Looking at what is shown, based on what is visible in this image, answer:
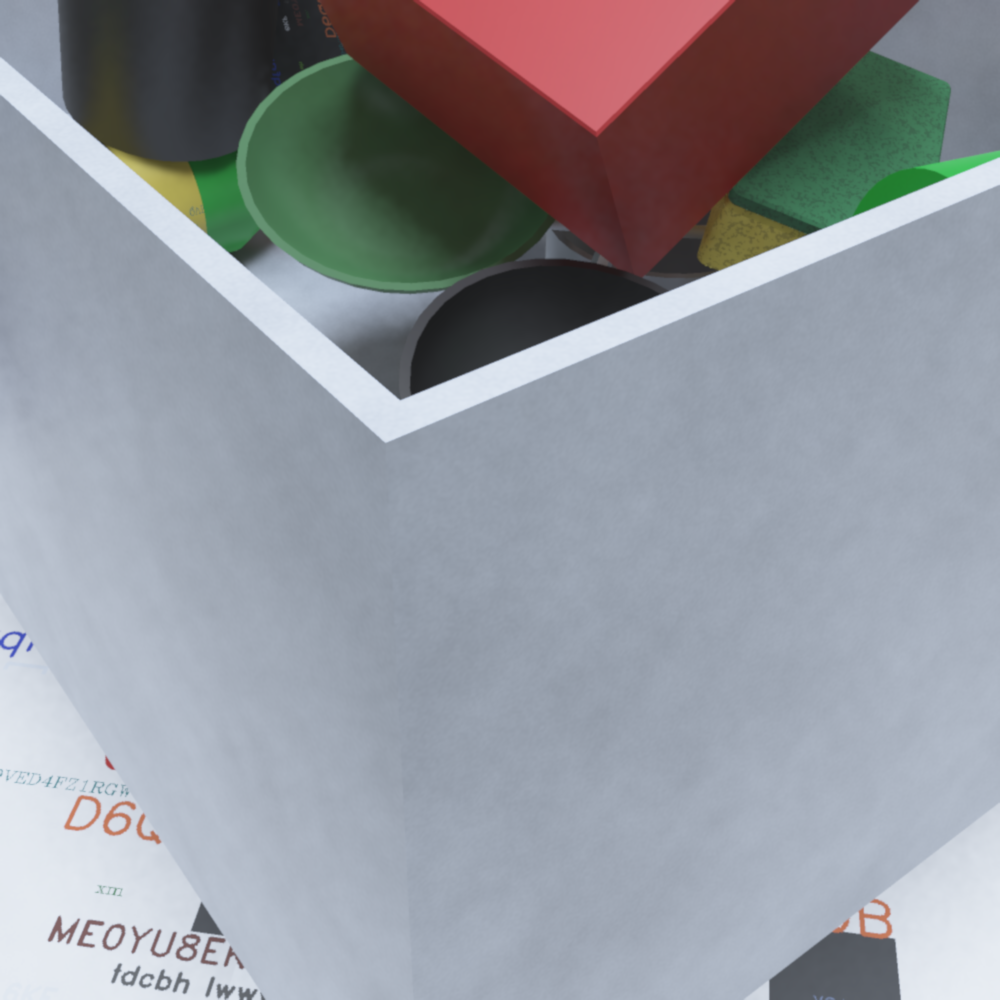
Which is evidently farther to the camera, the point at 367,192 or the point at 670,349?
the point at 367,192

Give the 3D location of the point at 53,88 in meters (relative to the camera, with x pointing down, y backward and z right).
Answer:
(-0.222, -0.715, -0.241)

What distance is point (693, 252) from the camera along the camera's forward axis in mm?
539

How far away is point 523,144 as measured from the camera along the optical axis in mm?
392

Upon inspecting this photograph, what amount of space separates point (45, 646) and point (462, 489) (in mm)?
284

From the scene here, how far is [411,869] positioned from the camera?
0.201m

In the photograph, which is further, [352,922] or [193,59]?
[193,59]

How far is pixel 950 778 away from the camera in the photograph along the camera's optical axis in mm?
342

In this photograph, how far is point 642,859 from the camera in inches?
9.87

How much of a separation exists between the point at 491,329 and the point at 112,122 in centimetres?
23.1

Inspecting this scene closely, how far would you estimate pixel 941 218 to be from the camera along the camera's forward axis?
19.4cm

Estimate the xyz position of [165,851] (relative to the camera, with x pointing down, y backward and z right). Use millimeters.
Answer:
(97, -365, -92)

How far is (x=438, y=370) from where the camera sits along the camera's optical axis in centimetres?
38.7

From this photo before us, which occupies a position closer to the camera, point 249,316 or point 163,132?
point 249,316

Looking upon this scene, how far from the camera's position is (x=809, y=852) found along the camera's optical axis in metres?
0.306

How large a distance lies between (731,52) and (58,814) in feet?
0.927

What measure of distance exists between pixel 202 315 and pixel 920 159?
0.334m
